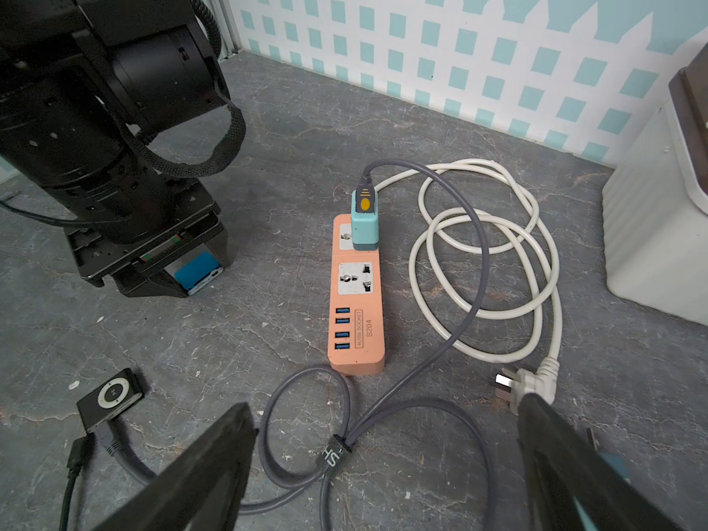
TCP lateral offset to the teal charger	Left by 16 millimeters
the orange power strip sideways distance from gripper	Left by 21 millimeters
